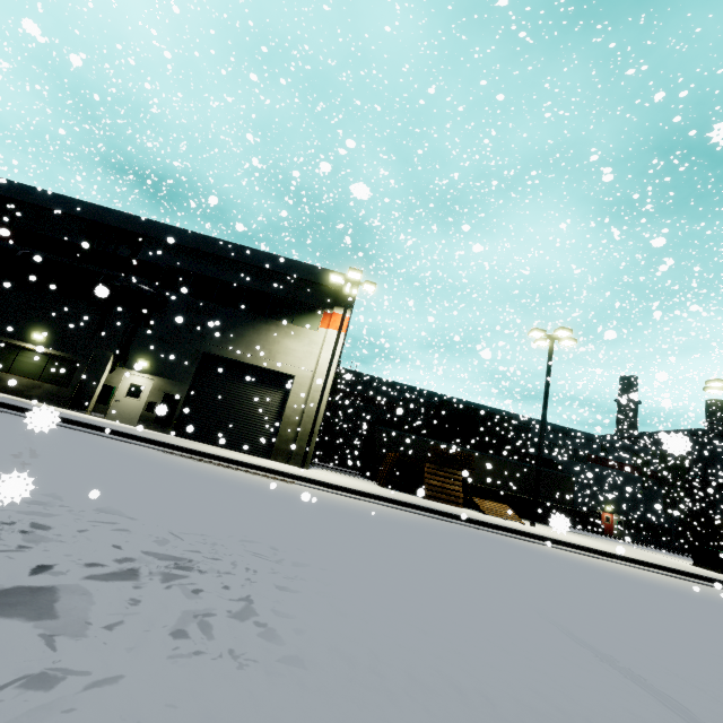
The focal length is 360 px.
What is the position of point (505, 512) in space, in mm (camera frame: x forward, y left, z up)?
(17375, -6923, -7249)

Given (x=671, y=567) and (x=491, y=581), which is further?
(x=671, y=567)

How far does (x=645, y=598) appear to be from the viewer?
679cm

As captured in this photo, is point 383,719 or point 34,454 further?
point 34,454

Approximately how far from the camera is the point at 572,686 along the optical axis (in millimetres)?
2459

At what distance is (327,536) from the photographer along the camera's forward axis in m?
5.18

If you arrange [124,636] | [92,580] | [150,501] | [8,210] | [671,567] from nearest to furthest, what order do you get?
[124,636], [92,580], [150,501], [671,567], [8,210]

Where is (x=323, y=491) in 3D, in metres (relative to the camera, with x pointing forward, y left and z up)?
(11.45, 1.20, -4.13)

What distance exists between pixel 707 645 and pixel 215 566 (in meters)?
5.97

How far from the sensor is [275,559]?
3.55m

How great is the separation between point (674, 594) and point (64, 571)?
37.9 feet

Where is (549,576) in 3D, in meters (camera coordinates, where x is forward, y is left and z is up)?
(6.50, -3.38, -3.87)

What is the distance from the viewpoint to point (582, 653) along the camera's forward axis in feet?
10.2

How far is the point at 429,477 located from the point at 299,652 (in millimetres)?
16769

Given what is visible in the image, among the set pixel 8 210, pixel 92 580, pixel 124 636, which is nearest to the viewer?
pixel 124 636

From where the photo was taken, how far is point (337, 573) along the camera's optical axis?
3.58m

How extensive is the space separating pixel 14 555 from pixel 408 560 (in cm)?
412

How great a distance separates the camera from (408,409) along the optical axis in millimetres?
33469

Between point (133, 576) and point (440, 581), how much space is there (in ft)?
10.7

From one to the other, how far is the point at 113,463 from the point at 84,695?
658 centimetres

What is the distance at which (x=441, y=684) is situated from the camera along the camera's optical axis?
6.88 ft

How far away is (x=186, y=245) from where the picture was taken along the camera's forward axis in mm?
20156

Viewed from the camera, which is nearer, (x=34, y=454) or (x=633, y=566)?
(x=34, y=454)
